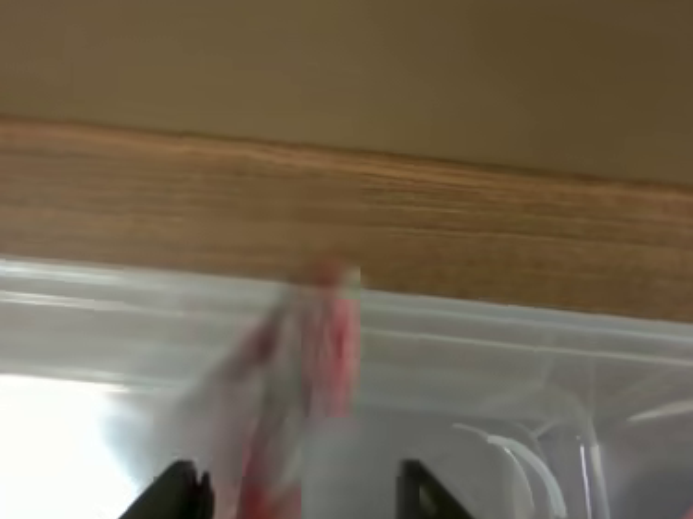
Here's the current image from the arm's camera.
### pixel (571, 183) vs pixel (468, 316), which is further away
pixel (571, 183)

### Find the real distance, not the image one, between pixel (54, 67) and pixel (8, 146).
6.1 centimeters

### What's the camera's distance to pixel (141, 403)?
22.7 centimeters

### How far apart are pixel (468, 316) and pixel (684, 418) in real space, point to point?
8.3 centimeters

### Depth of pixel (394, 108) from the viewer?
25.1 centimeters

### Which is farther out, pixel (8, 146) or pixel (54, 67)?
pixel (8, 146)

